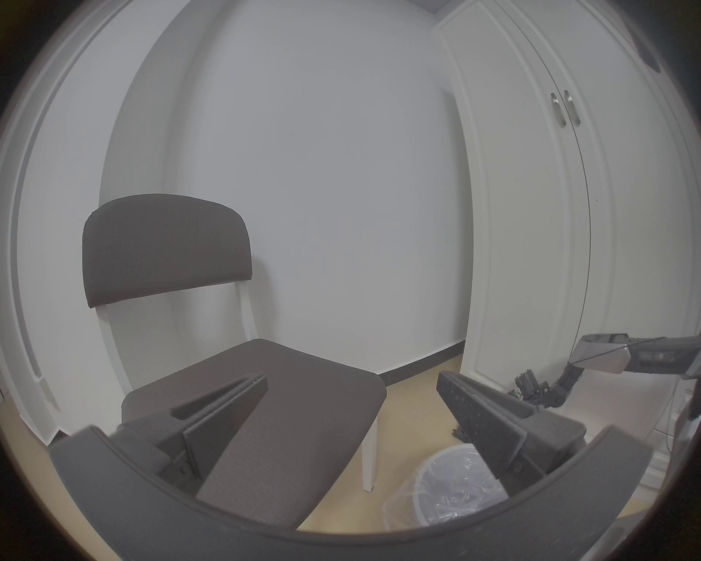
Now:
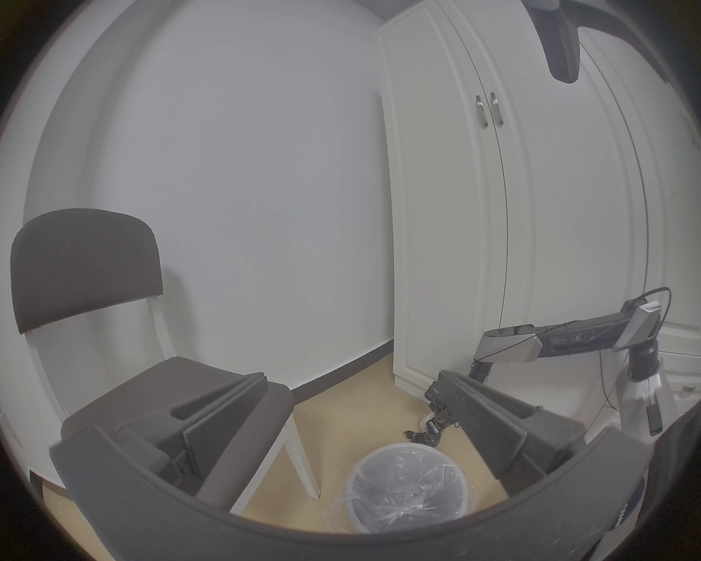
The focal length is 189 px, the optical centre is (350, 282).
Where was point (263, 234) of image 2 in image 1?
[347, 228]
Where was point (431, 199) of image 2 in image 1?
[514, 198]
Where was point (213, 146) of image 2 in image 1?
[297, 143]
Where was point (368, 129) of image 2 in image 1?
[441, 125]
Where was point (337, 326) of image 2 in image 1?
[409, 323]
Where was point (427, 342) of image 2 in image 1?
[501, 347]
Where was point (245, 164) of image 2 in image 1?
[329, 161]
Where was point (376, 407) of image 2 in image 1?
[439, 409]
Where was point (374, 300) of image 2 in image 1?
[446, 300]
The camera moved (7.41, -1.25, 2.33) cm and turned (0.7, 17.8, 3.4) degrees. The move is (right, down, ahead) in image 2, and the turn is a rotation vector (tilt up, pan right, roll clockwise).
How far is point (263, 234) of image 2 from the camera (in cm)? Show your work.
Same point in image 1: (347, 228)
Lens distortion: too large to triangulate
Estimated depth: about 60.1 cm
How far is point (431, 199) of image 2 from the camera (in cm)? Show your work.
Same point in image 1: (514, 198)
Lens distortion: too large to triangulate
Estimated depth: about 56.3 cm
